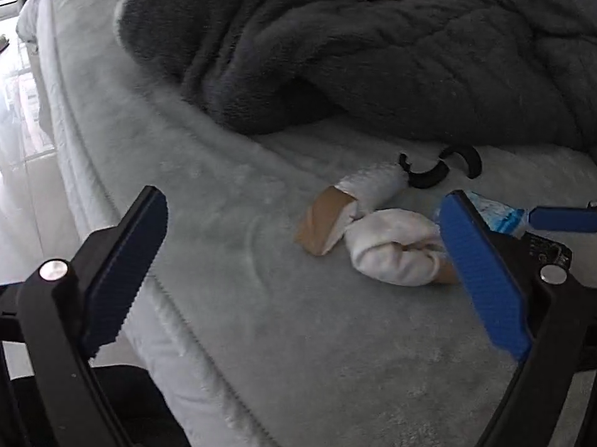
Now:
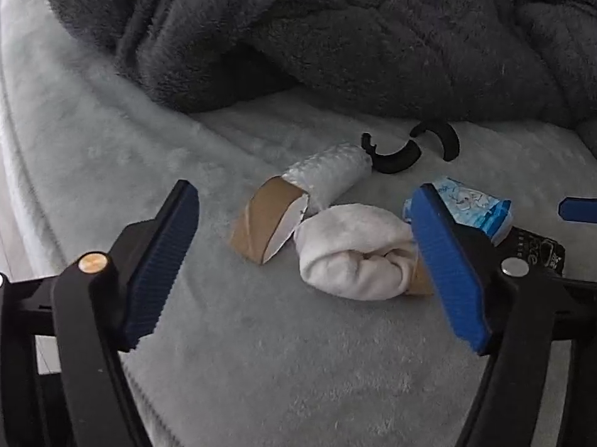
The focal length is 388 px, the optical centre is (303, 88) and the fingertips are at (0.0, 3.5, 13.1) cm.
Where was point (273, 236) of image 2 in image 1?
[330, 234]
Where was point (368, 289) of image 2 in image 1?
[407, 274]
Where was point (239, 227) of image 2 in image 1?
[301, 227]
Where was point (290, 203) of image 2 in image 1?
[343, 208]
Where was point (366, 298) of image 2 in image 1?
[404, 283]
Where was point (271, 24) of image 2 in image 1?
[323, 60]
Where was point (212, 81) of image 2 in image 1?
[272, 108]
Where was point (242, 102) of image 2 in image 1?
[294, 126]
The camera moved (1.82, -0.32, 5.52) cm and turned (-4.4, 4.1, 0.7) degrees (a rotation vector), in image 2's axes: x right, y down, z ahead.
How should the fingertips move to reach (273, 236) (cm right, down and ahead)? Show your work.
Match in image 1: (330, 234)
Lens distortion: small
With the camera's turn undone = (330, 234) rotated by (4.4, -4.1, -0.7) degrees = (303, 200)
Disparity in y = 200 - 236 = -36 px
Pixels from centre = 200 - 88 = 112 px
Depth = (focal length * move down - pixels from centre * move ahead) / disparity = (388 * (-0.32) - 112 * 5.52) / (-36) = (-124.16 - 618.24) / (-36) = -742.4 / (-36) = 20.6 cm
Right of the camera: about -1.7 cm
Down from the camera: about 8.4 cm
Offset = (right, down, depth) - fingertips = (-1.7, 8.4, 20.6) - (0.0, 3.5, 13.1) = (-1.7, 4.9, 7.5) cm
Between the fingers? no
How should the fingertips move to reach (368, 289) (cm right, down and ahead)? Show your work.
Match in image 1: (407, 274)
Lens distortion: significant, but it mostly cancels in the depth
With the camera's turn undone = (407, 274) rotated by (4.4, -4.1, -0.7) degrees = (377, 235)
Disparity in y = 235 - 289 = -54 px
Pixels from centre = 235 - 88 = 147 px
Depth = (focal length * move down - pixels from centre * move ahead) / disparity = (388 * (-0.32) - 147 * 5.52) / (-54) = (-124.16 - 811.44) / (-54) = -935.6 / (-54) = 17.3 cm
Right of the camera: about 3.3 cm
Down from the camera: about 10.1 cm
Offset = (right, down, depth) - fingertips = (3.3, 10.1, 17.3) - (0.0, 3.5, 13.1) = (3.3, 6.6, 4.2) cm
Between the fingers? no
